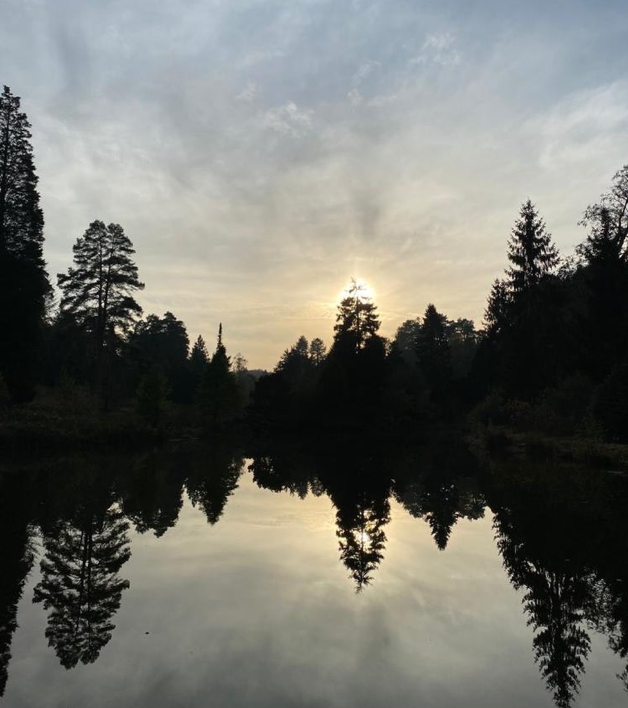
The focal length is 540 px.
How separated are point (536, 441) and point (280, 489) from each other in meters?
14.0

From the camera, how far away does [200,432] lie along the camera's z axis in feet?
156

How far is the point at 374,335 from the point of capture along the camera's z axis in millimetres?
54500

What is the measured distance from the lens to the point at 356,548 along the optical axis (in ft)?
32.2

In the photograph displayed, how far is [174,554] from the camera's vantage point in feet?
30.0

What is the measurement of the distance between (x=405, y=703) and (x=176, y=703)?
1847 millimetres

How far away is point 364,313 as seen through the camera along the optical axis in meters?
56.0

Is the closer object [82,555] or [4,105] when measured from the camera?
[82,555]

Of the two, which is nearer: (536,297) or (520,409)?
(520,409)

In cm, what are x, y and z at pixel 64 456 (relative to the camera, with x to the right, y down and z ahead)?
(-1175, 479, 2541)

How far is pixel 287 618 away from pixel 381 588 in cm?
171

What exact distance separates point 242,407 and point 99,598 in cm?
5253

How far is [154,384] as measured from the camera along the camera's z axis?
38375 millimetres

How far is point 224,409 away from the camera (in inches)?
2109

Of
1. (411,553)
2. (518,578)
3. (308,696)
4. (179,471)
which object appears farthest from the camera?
(179,471)

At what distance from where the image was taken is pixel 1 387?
28.5 metres

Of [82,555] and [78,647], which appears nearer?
[78,647]

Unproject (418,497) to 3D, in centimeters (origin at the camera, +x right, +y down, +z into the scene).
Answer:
(304, 419, 1573)

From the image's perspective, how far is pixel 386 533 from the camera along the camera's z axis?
36.3 ft

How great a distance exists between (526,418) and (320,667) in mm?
28002

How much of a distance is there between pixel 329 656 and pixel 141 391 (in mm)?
35875

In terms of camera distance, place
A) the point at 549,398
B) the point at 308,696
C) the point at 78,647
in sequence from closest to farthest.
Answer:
1. the point at 308,696
2. the point at 78,647
3. the point at 549,398

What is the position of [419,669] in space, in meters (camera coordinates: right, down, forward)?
(0.98, 2.92, 5.02)
